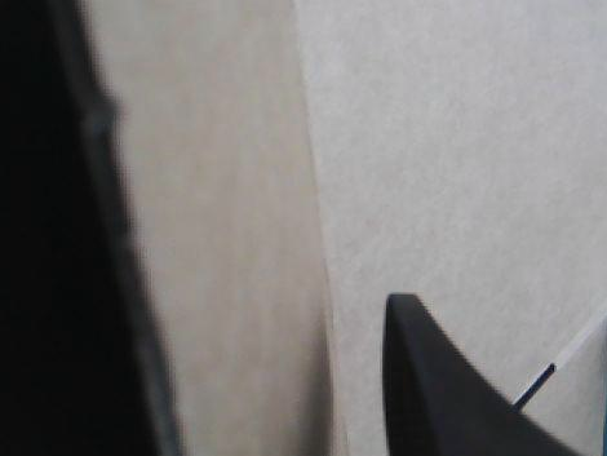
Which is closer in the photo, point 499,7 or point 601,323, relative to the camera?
point 499,7

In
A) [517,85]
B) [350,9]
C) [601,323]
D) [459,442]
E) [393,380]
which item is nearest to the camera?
[459,442]

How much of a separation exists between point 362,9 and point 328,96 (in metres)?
0.023

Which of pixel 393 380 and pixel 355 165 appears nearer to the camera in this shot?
pixel 393 380

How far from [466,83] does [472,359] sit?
0.310 feet

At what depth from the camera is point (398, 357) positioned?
9.8cm

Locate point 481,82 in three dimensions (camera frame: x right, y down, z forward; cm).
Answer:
(5.5, -4.6, 19.4)

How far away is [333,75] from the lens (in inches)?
5.78

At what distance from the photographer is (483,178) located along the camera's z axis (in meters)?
0.206

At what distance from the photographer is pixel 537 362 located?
263mm

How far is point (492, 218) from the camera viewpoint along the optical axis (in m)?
0.215

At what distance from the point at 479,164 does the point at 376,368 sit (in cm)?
7.3

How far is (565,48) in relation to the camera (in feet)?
0.758

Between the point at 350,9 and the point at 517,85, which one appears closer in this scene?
the point at 350,9

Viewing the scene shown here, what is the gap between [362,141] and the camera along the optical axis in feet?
0.521

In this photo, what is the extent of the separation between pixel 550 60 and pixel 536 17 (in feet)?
0.065

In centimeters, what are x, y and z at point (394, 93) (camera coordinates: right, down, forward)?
(2.4, -3.5, 16.4)

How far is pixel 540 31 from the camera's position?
21.6 cm

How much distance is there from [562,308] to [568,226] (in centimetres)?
3.6

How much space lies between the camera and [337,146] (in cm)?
15.2

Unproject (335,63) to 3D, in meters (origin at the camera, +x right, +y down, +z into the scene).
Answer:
(0.007, -0.038, 0.146)

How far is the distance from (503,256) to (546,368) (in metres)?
0.074

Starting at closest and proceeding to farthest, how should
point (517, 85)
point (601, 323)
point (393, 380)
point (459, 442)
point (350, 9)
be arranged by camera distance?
point (459, 442), point (393, 380), point (350, 9), point (517, 85), point (601, 323)
